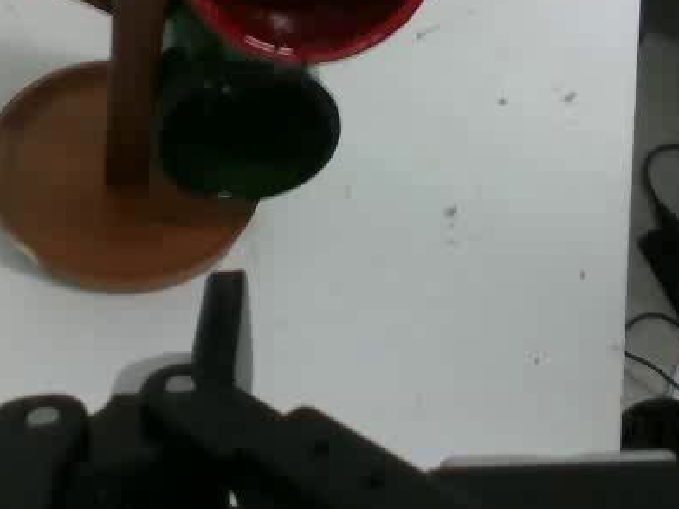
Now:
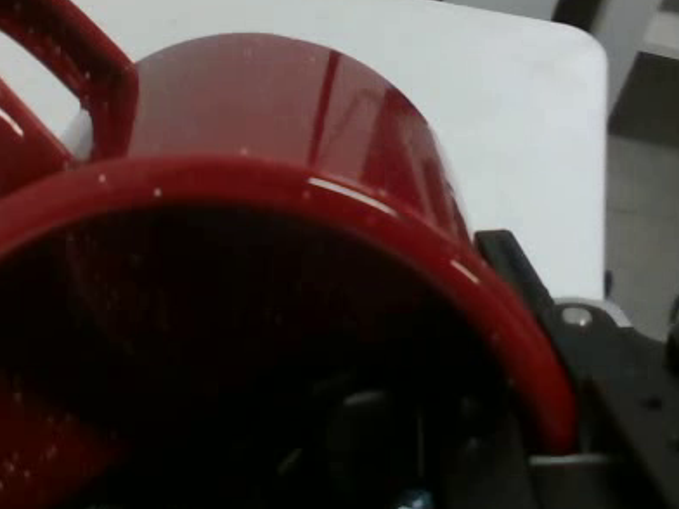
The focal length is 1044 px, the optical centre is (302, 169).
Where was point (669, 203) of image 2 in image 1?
[649, 78]
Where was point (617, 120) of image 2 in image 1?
hidden
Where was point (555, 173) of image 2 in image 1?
out of view
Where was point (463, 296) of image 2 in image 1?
moved
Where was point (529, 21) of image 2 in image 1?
out of view
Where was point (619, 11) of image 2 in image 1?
out of view
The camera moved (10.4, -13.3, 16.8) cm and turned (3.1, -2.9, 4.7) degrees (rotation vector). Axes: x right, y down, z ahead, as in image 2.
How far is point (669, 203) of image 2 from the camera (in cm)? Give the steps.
Same point in image 1: (649, 78)
Lens distortion: small
Without the rotation = (649, 78) rotated by (-3.1, 2.9, -4.7) degrees = (701, 103)
Disparity in y = 103 - 203 = -100 px
Pixels from centre = 103 - 169 = -66 px
Depth = (focal length * move down - pixels from centre * move ahead) / disparity = (1044 * (-13.3) - (-66) * 16.8) / (-100) = (-13885.2 - (-1108.8)) / (-100) = -12776.4 / (-100) = 127.8 cm
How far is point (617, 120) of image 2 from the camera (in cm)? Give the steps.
Same point in image 1: hidden, so can't triangulate
Depth ≈ 138.7 cm
